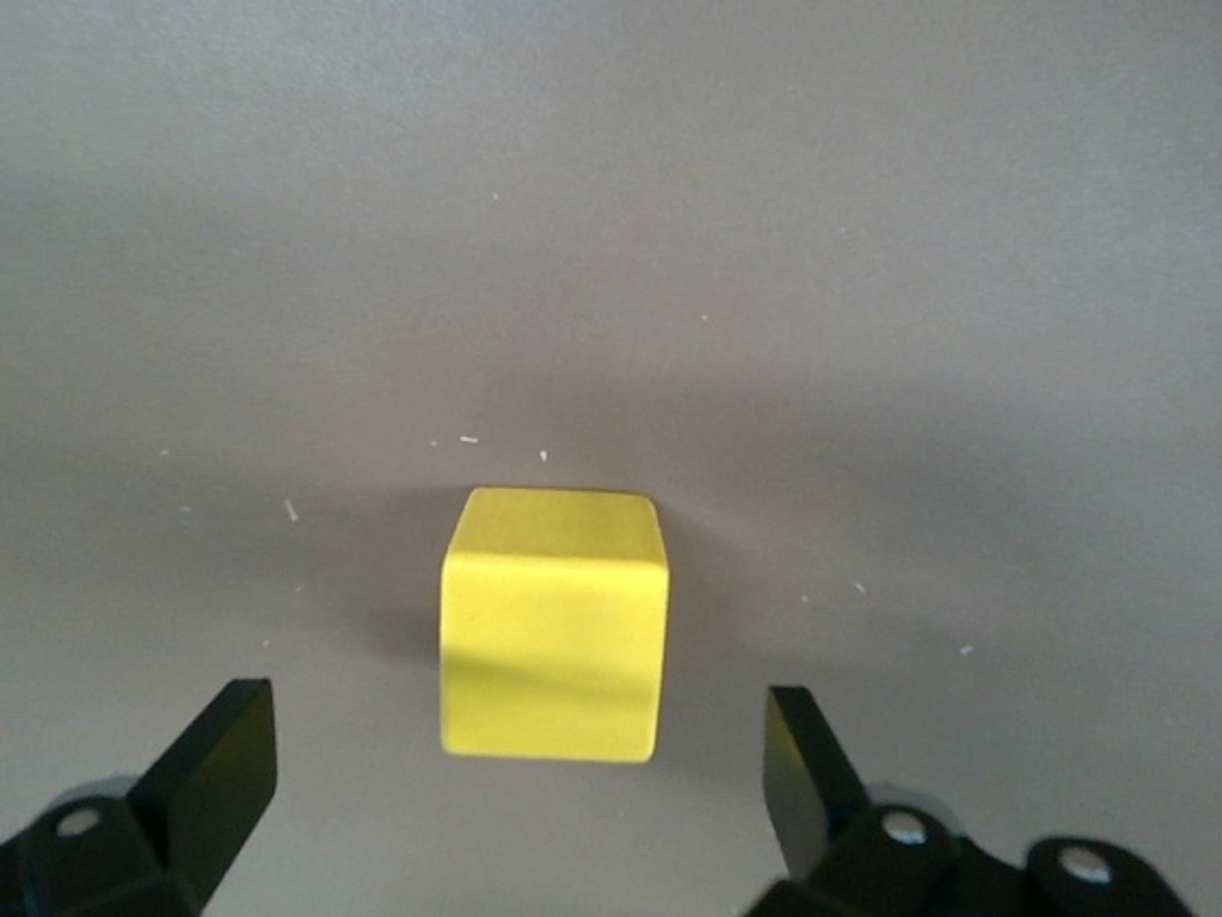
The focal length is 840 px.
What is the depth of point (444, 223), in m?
0.21
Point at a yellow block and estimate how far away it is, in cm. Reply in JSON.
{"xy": [550, 621], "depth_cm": 18.5}
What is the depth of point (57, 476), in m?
0.23
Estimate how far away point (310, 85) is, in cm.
20.4
